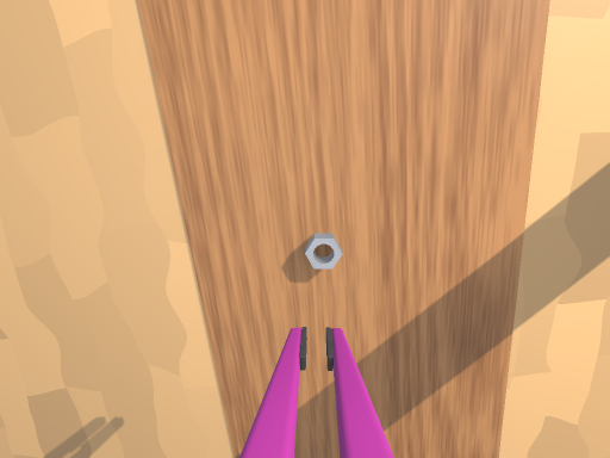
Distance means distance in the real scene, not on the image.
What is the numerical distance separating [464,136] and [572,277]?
0.157 metres

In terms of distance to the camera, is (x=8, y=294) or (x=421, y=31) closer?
(x=421, y=31)

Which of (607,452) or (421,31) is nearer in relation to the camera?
(421,31)

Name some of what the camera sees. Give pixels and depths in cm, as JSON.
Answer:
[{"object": "nut", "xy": [328, 259], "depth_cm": 26.4}]

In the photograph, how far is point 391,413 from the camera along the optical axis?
319 mm

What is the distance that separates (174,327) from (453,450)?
30.5 centimetres

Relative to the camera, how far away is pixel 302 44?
0.224 metres

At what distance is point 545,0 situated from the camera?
0.213m

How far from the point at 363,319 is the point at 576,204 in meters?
0.192

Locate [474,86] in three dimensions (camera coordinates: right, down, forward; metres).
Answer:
(0.120, -0.101, 0.230)

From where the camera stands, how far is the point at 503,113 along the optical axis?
235mm

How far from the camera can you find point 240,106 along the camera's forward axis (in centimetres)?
23.7

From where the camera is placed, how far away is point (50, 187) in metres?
0.260

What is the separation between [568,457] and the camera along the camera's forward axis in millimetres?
333

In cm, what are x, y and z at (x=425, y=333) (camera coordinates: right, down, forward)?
(10.9, 9.4, 29.1)

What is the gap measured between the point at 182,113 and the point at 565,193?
0.299 metres

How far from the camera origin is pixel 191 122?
0.791 feet

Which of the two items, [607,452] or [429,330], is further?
[607,452]
